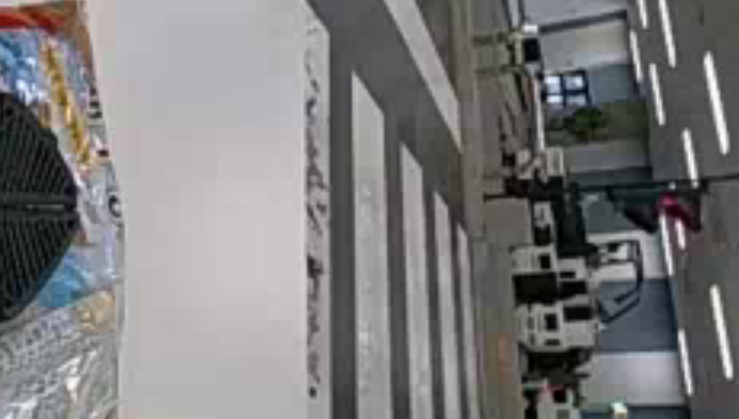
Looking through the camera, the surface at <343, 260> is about 300 cm away.
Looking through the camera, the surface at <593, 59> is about 1316 cm away.
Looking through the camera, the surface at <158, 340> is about 33 cm away.
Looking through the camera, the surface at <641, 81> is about 1291 cm away.
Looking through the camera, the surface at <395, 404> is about 353 cm away.
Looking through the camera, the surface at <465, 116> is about 684 cm away.
